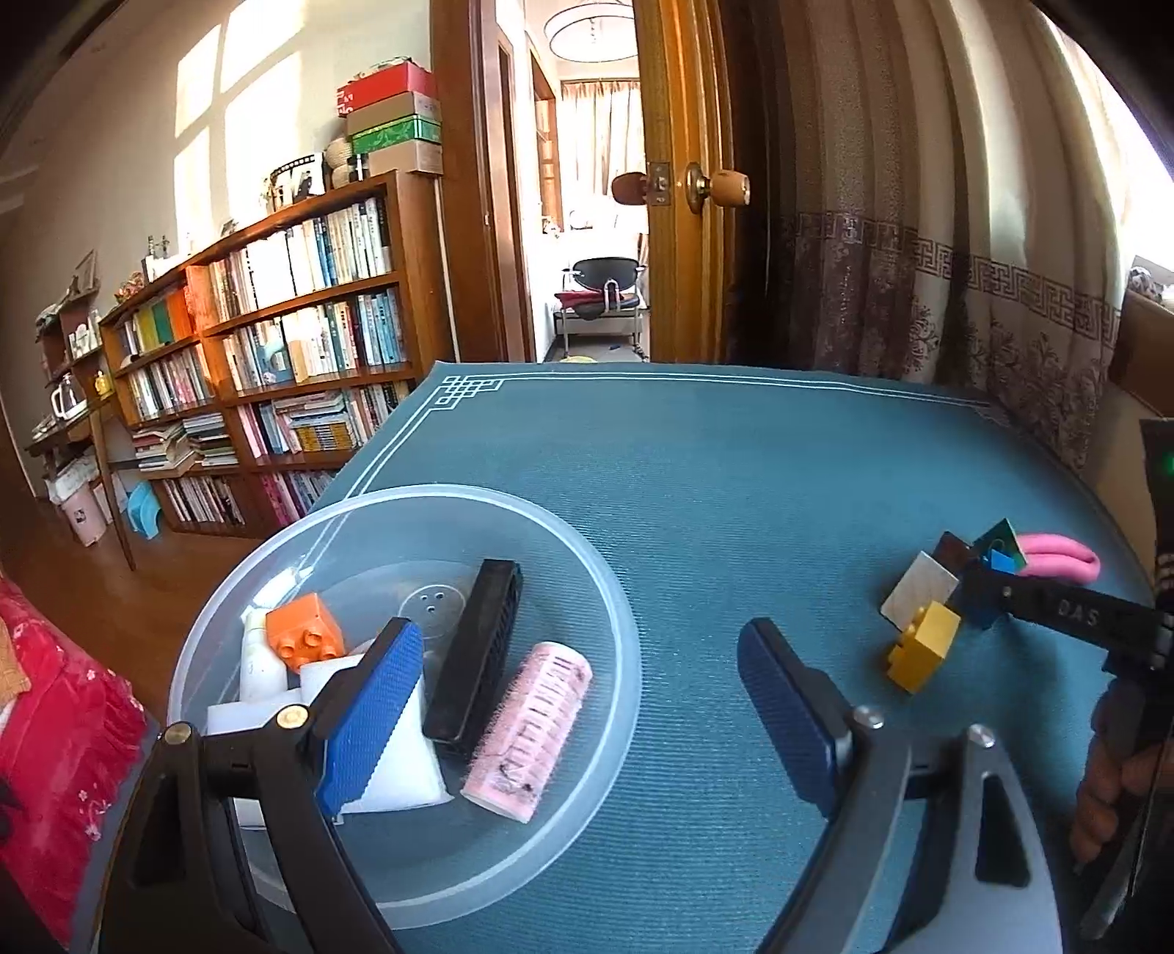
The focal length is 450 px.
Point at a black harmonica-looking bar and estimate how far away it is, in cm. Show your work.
Pixel: (478, 652)
Opposite edges: (448, 648), (504, 667)
Apparent span = √((504 − 448)² + (667 − 648)²) = 59 px
Real span ≈ 2.3 cm
Depth = focal length × real span ÷ apparent span = 450 × 2.3 ÷ 59 = 17.5 cm
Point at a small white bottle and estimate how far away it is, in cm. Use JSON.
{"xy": [257, 660], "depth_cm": 16.5}
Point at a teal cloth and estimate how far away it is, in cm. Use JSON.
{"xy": [734, 478], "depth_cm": 30.3}
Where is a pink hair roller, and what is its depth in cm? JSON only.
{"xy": [531, 726], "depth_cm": 14.5}
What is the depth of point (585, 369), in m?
0.481
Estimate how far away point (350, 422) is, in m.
1.212
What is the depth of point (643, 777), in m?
0.148
